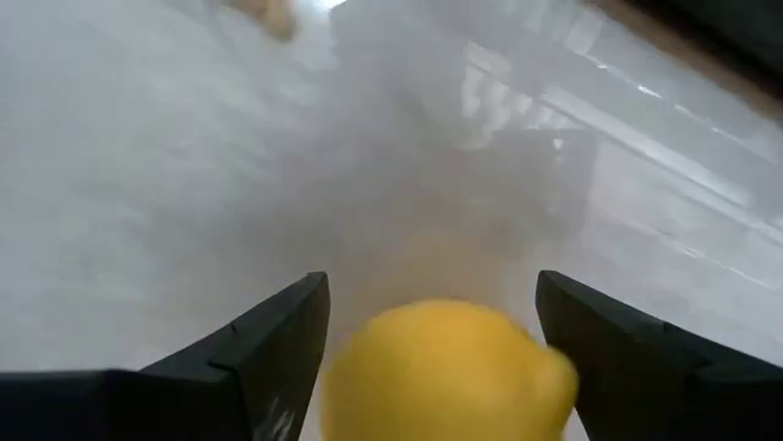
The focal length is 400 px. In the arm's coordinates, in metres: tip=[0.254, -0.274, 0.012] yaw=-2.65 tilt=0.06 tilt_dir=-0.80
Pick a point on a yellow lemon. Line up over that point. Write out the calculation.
Yellow lemon: pixel (447, 370)
Going straight down, the gripper lands at: (433, 289)
Error right in the picture ≈ 0.002 m
Error up in the picture ≈ -0.008 m
Picture right, in the arm's axes = (cos(yaw), sin(yaw)) = (cos(-2.65), sin(-2.65)) = (-0.882, -0.472)
Picture up, in the arm's axes = (-sin(yaw), cos(yaw)) = (0.472, -0.882)
Move = error right × picture right + error up × picture up = 0.002 × (-0.882, -0.472) + (-0.008) × (0.472, -0.882) = (-0.006, 0.006) m
Target = tip + move = (0.254, -0.274) + (-0.006, 0.006) = (0.248, -0.268) m
Length of the move = √((-0.006)² + 0.006²) = 0.008 m
Lined up before moving (within 0.02 m)? 0.008 < 0.02, so yes
